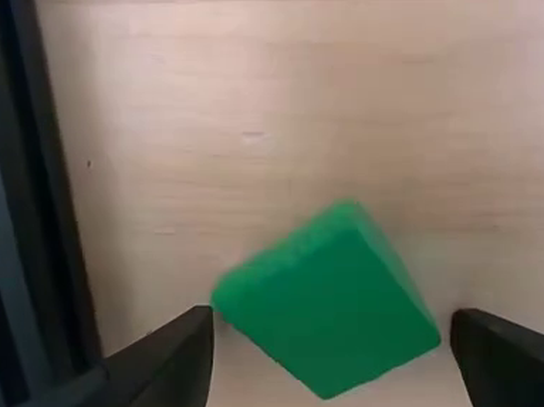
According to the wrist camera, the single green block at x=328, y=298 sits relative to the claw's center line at seventeen millimetres up.
